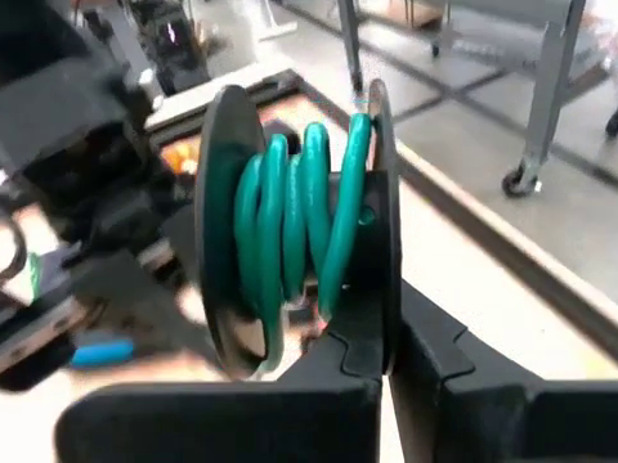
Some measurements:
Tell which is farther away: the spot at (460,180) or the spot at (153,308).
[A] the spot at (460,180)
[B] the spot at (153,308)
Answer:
[A] the spot at (460,180)
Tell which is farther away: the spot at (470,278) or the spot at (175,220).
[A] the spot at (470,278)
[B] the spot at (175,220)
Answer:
[A] the spot at (470,278)
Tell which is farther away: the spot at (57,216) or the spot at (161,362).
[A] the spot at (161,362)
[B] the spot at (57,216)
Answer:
[A] the spot at (161,362)
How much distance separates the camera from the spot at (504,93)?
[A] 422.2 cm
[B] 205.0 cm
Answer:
[B] 205.0 cm
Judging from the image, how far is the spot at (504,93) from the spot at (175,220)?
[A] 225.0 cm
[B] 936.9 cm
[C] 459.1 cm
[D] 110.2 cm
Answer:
[A] 225.0 cm
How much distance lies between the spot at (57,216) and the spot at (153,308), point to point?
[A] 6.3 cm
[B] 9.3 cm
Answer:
[A] 6.3 cm
